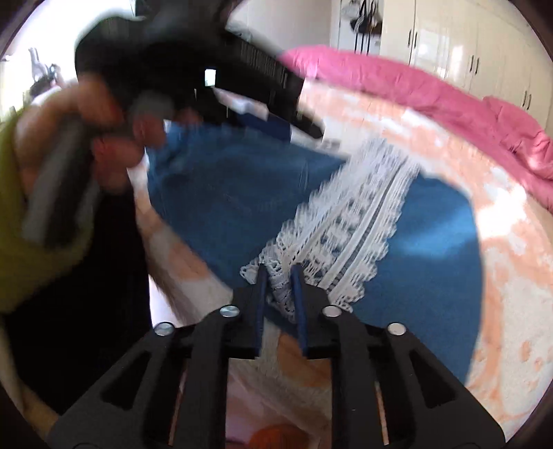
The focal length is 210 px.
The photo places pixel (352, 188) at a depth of 169 mm.
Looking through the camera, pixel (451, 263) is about 124 mm away.
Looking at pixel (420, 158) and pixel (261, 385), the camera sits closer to pixel (261, 385).
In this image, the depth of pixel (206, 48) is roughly 63 mm.
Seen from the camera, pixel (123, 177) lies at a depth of 99 mm.
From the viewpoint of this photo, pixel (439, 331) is 94 mm away.
